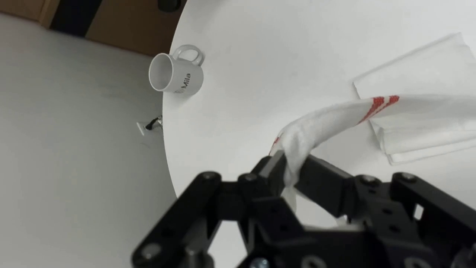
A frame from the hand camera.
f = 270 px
Input: If I push the towel at (x=435, y=70) from its right side, will it move toward the centre or away from the centre of the photo?
Output: toward the centre
Input: Where, left or right, would the towel at (x=435, y=70) be in a left-right mirrored copy of the picture?
Output: left
